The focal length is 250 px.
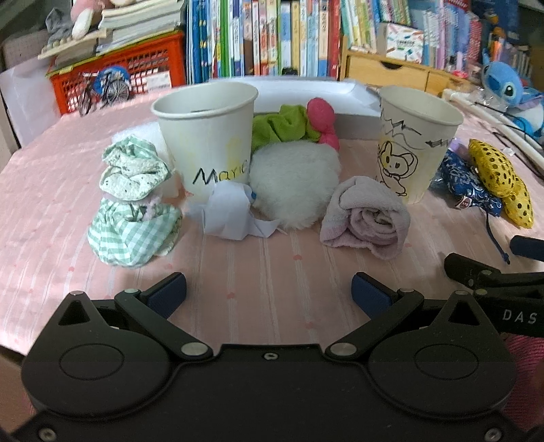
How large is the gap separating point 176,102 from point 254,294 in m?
0.152

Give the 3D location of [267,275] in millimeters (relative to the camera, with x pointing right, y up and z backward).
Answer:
(-2, -38, -156)

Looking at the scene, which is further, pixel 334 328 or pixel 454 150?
pixel 454 150

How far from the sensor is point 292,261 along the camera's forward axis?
163 mm

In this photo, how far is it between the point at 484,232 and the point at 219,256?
241 mm

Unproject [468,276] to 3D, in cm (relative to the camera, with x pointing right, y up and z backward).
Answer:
(12.9, -4.0, -12.5)

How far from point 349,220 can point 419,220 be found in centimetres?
8.0

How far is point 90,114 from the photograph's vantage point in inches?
17.34

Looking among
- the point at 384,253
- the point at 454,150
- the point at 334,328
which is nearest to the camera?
the point at 334,328

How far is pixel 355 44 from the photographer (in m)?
0.527

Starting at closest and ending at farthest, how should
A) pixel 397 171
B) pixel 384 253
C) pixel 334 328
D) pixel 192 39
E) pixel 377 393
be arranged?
pixel 377 393, pixel 334 328, pixel 384 253, pixel 397 171, pixel 192 39

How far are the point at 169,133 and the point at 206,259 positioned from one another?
86mm

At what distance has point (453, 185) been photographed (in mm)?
186

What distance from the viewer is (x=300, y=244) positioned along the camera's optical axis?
0.174 metres

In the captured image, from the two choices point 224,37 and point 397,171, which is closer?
point 397,171

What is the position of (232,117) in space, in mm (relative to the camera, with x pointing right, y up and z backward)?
(-23, 58, -143)

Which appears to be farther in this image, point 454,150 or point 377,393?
point 454,150

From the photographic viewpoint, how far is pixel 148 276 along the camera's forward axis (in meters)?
0.152

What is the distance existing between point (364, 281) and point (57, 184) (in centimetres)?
34.8

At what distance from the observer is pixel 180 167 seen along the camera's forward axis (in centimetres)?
16.8

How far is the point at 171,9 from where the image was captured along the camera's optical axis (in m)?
0.364

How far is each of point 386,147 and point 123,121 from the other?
0.413m

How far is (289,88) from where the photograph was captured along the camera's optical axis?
444mm
